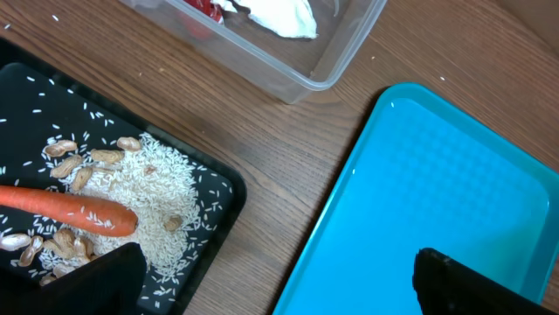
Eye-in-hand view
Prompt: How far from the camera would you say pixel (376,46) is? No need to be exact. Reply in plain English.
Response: The camera sees pixel (376,46) at a depth of 350 mm.

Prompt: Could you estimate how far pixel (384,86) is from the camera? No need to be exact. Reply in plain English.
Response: From the lens, pixel (384,86) is about 348 mm away.

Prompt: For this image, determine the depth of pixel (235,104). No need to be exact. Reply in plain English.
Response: The scene depth at pixel (235,104) is 310 mm.

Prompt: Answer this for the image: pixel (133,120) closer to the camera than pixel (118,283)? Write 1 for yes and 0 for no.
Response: 0

